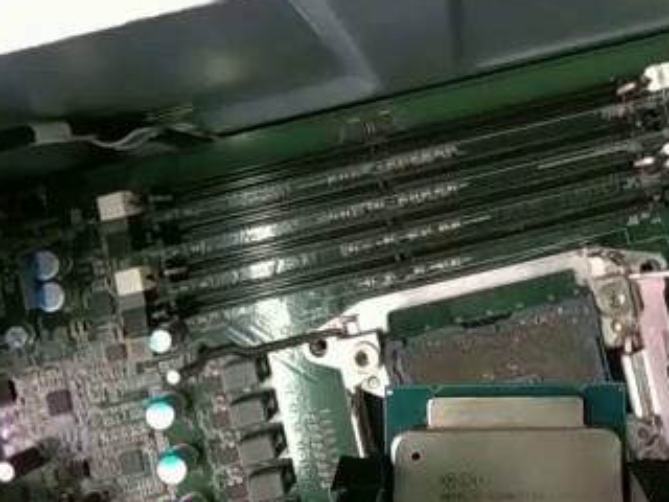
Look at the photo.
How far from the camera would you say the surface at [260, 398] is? 23.6 centimetres
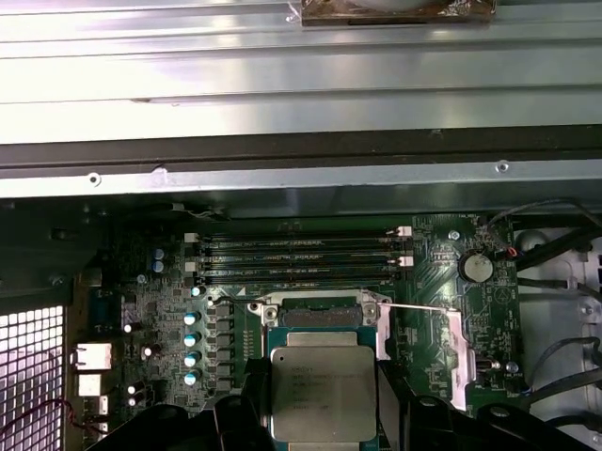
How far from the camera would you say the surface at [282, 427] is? 15.2 centimetres
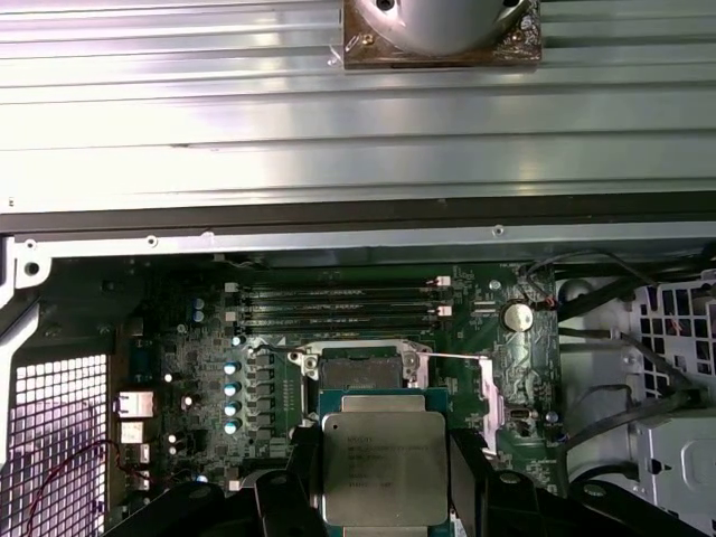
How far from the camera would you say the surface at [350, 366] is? 31.5 centimetres
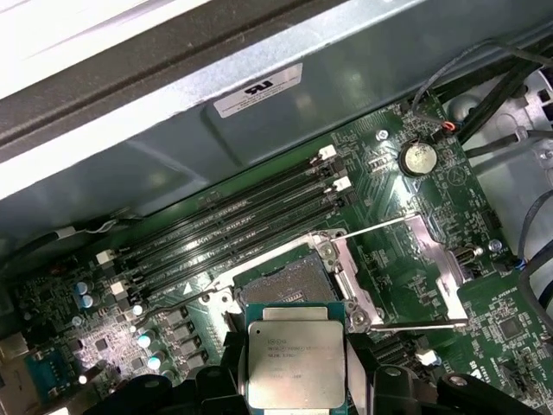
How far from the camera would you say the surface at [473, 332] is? 21.7 centimetres
